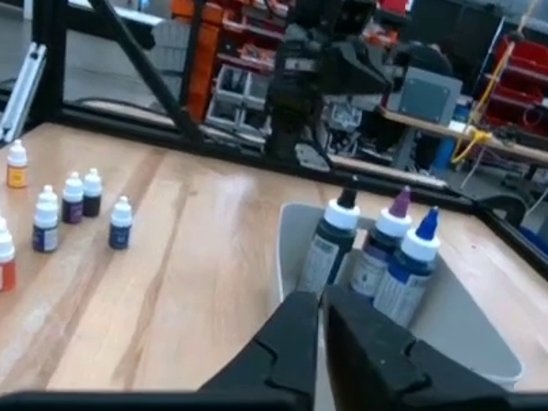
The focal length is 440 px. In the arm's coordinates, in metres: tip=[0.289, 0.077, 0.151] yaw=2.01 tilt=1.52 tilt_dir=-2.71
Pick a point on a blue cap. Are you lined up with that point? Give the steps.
Blue cap: pixel (427, 227)
Going straight down, the gripper lands: below the picture
Gap right in the picture ≈ 0.119 m
Gap up in the picture ≈ 0.217 m
Picture right, in the arm's axes = (cos(yaw), sin(yaw)) = (cos(2.01), sin(2.01)) = (-0.425, 0.905)
Picture up, in the arm's axes = (-sin(yaw), cos(yaw)) = (-0.905, -0.425)
Move = gap right × picture right + gap up × picture up = 0.119 × (-0.425, 0.905) + 0.217 × (-0.905, -0.425) = (-0.247, 0.015) m
Goal = tip + move = (0.289, 0.077) + (-0.247, 0.015) = (0.042, 0.092) m
Distance to move = √((-0.247)² + 0.015²) = 0.247 m
Lined up (within 0.02 m)? 0.247 ≥ 0.02, so no
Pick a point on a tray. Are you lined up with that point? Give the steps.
Tray: pixel (452, 319)
Going straight down, the gripper lands: below the picture
Gap right in the picture ≈ 0.146 m
Gap up in the picture ≈ 0.181 m
Picture right, in the arm's axes = (cos(yaw), sin(yaw)) = (cos(2.01), sin(2.01)) = (-0.425, 0.905)
Picture up, in the arm's axes = (-sin(yaw), cos(yaw)) = (-0.905, -0.425)
Move = gap right × picture right + gap up × picture up = 0.146 × (-0.425, 0.905) + 0.181 × (-0.905, -0.425) = (-0.226, 0.055) m
Goal = tip + move = (0.289, 0.077) + (-0.226, 0.055) = (0.063, 0.132) m
Distance to move = √((-0.226)² + 0.055²) = 0.233 m
Lined up (within 0.02 m)? 0.233 ≥ 0.02, so no
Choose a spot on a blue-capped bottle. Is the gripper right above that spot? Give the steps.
Blue-capped bottle: pixel (400, 291)
Going straight down, the gripper lands: below the picture
Gap right in the picture ≈ 0.112 m
Gap up in the picture ≈ 0.207 m
Picture right, in the arm's axes = (cos(yaw), sin(yaw)) = (cos(2.01), sin(2.01)) = (-0.425, 0.905)
Picture up, in the arm's axes = (-sin(yaw), cos(yaw)) = (-0.905, -0.425)
Move = gap right × picture right + gap up × picture up = 0.112 × (-0.425, 0.905) + 0.207 × (-0.905, -0.425) = (-0.235, 0.013) m
Goal = tip + move = (0.289, 0.077) + (-0.235, 0.013) = (0.054, 0.090) m
Distance to move = √((-0.235)² + 0.013²) = 0.235 m
Lined up (within 0.02 m)? 0.235 ≥ 0.02, so no
